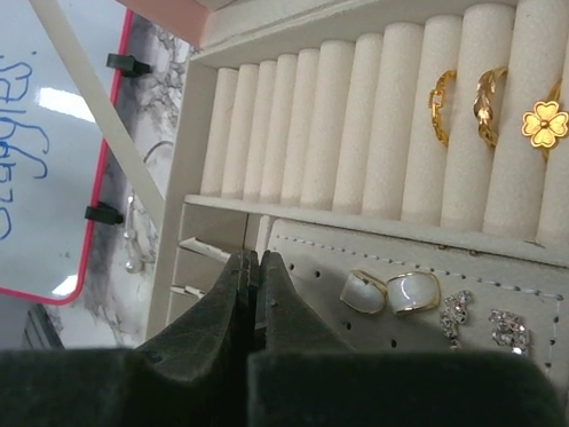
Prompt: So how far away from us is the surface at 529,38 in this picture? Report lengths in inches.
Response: 4.5 in

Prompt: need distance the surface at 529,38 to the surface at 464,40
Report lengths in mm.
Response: 18 mm

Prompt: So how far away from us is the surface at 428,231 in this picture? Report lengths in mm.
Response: 123 mm

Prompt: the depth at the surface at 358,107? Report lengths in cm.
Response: 15.8 cm

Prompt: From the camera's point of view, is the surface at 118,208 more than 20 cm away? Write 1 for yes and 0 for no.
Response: 1

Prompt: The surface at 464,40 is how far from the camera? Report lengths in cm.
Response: 12.9 cm

